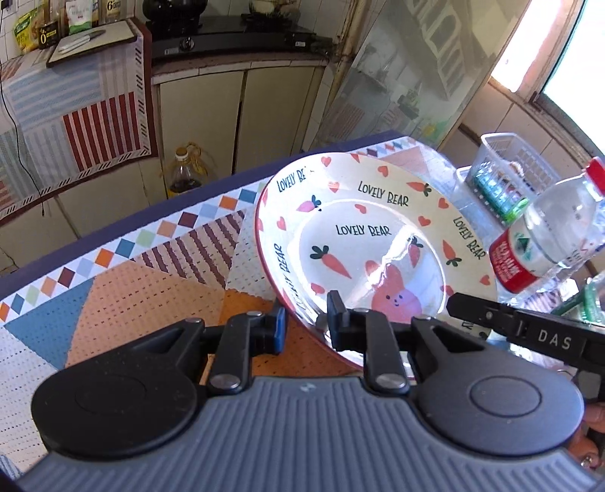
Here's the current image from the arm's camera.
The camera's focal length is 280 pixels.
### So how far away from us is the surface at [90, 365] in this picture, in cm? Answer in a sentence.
Along the camera's viewing axis, the surface at [90, 365] is 5.4cm out.

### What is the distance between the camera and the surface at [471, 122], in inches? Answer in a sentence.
Along the camera's viewing axis, the surface at [471, 122] is 29.0in out.

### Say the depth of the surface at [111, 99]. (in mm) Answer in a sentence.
The distance from the camera to the surface at [111, 99] is 654mm.

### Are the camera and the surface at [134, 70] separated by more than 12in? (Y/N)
Y

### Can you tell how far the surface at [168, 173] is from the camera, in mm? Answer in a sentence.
The estimated depth of the surface at [168, 173] from the camera is 1027mm.

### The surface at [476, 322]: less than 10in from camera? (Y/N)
Y

